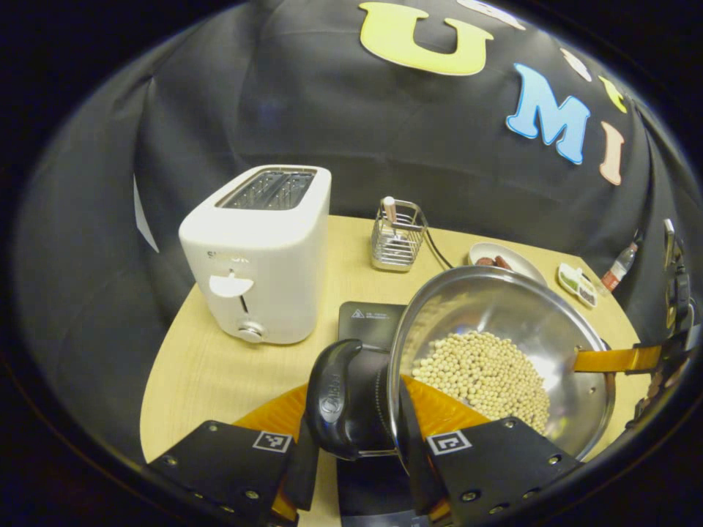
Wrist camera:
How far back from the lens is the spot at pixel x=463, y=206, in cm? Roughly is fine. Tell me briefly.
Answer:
Measured from the camera, the spot at pixel x=463, y=206 is 62 cm away.
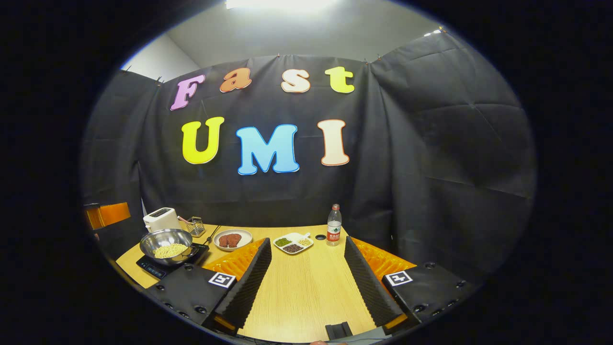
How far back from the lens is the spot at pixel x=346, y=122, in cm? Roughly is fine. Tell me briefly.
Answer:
Measured from the camera, the spot at pixel x=346, y=122 is 84 cm away.
